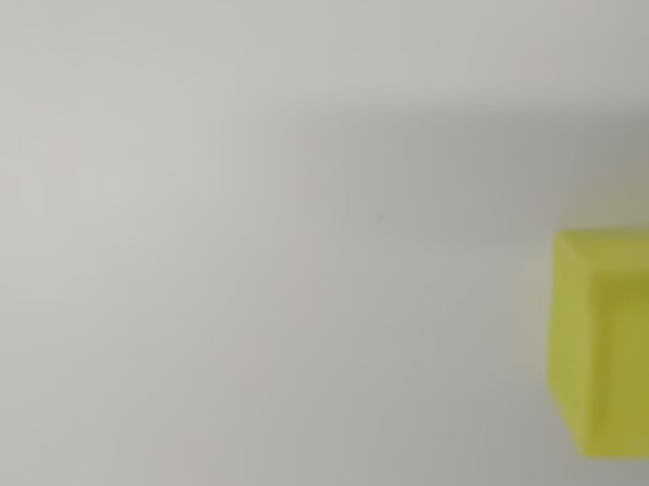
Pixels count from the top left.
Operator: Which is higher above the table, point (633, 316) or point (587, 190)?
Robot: Point (633, 316)
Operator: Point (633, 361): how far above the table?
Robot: 5.1 cm
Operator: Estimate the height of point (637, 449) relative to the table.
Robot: 5.0 cm
